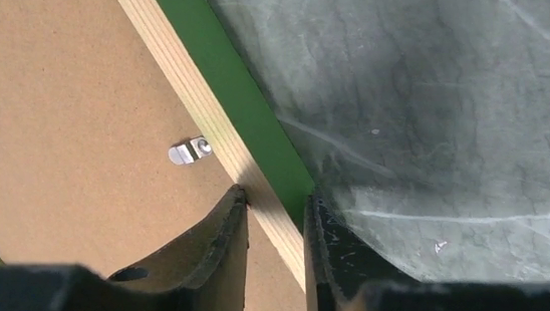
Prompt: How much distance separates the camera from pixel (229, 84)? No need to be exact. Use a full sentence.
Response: Seen from the camera, pixel (229, 84) lies at a depth of 14 cm.

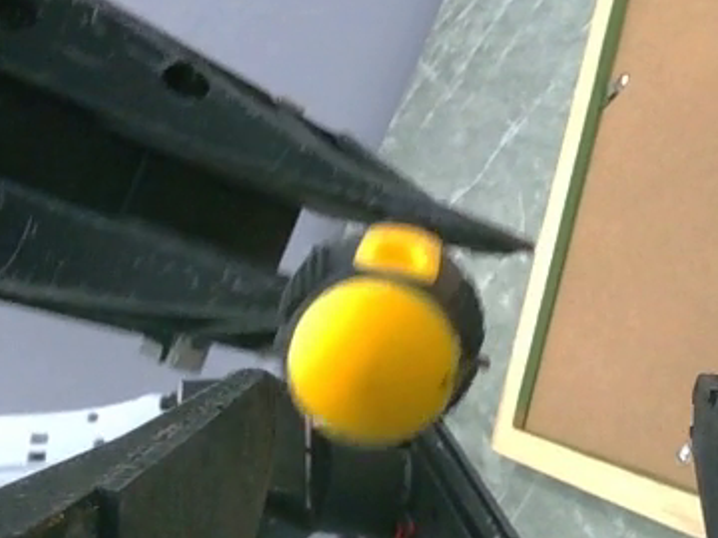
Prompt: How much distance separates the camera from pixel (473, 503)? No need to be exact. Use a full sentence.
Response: Seen from the camera, pixel (473, 503) lies at a depth of 49 cm.

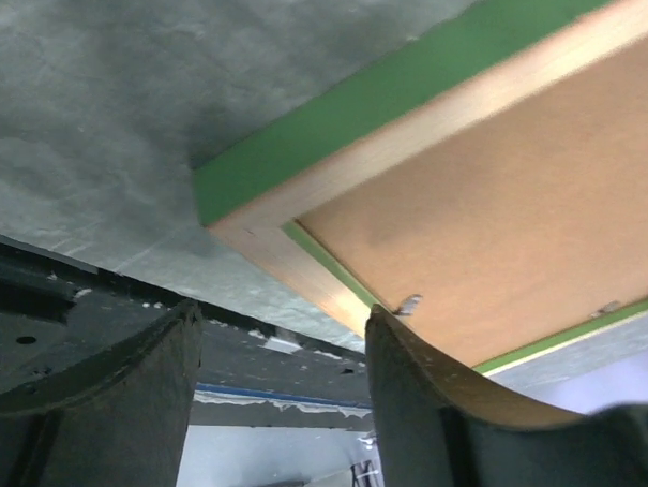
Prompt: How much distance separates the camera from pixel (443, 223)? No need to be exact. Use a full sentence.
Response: Seen from the camera, pixel (443, 223) lies at a depth of 17 cm.

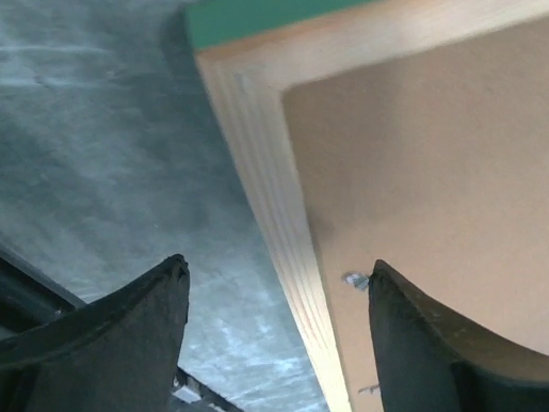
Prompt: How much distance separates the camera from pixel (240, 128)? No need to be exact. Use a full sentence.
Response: Seen from the camera, pixel (240, 128) lies at a depth of 13 cm.

